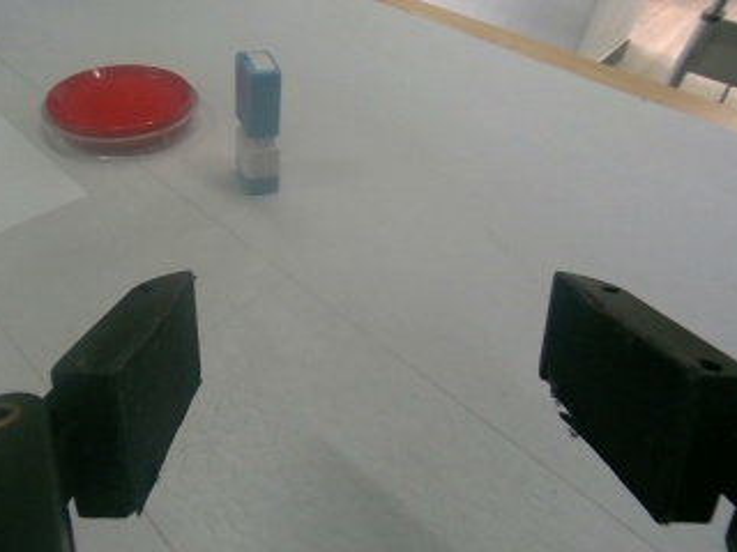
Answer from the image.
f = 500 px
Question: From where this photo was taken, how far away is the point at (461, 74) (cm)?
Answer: 35.5 cm.

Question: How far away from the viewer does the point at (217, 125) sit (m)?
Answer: 0.275 m.

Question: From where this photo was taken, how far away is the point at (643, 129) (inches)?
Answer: 12.9 in.

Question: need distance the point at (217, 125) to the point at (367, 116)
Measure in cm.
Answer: 8.8 cm.

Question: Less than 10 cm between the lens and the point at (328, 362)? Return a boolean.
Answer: False

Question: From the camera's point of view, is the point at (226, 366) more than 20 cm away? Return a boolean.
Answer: False

